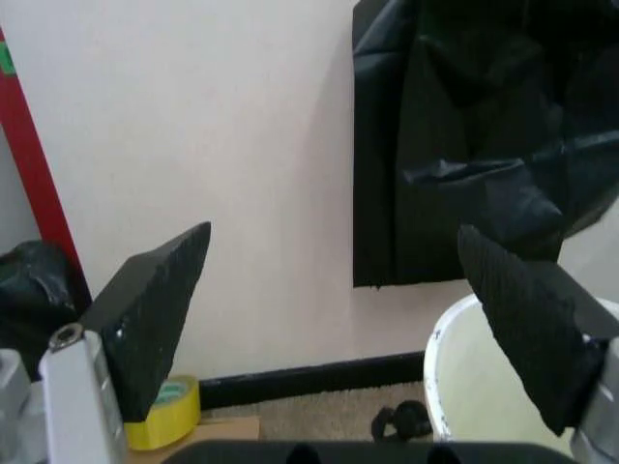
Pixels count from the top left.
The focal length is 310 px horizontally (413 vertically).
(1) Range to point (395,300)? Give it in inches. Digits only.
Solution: 22.5
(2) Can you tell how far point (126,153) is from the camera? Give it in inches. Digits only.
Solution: 18.3
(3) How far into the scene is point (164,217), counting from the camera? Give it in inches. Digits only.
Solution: 19.6
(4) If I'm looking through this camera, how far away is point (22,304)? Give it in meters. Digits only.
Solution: 0.599
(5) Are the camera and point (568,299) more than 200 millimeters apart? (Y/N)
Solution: N
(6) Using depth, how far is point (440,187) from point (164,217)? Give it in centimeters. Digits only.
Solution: 42.1
